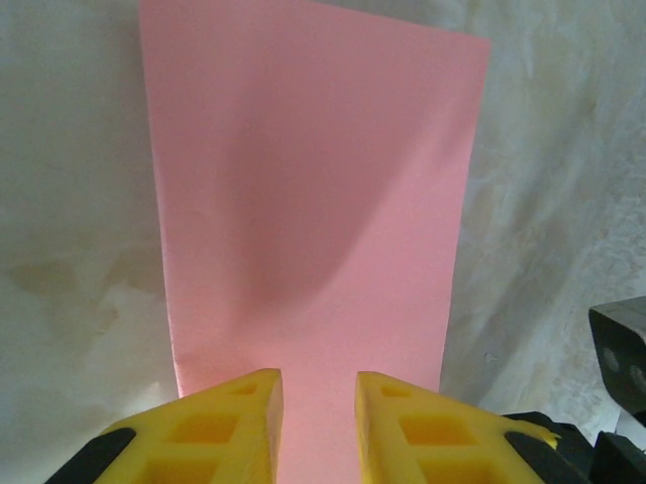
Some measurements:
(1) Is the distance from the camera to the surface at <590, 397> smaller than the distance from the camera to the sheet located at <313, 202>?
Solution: no
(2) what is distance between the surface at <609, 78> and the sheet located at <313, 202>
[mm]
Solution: Estimated: 225mm.
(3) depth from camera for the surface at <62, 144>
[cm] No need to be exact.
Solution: About 7cm.
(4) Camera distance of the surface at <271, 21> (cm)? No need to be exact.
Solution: The camera is 9cm from the surface at <271, 21>.
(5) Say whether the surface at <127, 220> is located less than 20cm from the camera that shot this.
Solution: yes
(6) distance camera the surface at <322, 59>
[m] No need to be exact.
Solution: The depth is 0.11m.
